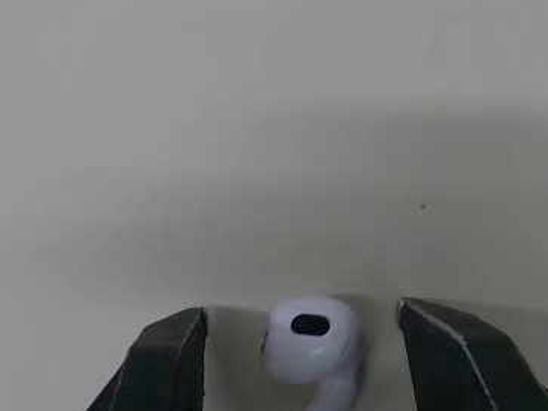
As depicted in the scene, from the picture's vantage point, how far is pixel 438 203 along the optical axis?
10.2cm

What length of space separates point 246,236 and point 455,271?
3.6 cm

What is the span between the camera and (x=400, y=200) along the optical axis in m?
0.10

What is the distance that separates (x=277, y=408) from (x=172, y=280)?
0.094 feet

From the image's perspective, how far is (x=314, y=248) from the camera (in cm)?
10.2

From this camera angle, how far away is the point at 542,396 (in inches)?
2.59

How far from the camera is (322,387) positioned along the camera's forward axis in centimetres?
9.5

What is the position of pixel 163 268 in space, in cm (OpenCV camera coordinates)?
(-2.0, 1.1, 10.4)

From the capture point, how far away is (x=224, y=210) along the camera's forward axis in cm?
10.5

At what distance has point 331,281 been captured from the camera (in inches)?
3.93

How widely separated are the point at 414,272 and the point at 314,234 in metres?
0.02

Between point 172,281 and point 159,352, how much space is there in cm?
3.0

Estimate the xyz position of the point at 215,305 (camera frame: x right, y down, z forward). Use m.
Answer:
(-0.010, 0.018, 0.101)

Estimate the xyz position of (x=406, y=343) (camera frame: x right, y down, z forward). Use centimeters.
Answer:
(2.2, 2.2, 9.4)

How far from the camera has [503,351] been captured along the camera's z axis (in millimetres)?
72

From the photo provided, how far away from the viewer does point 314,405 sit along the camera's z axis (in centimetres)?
9.4
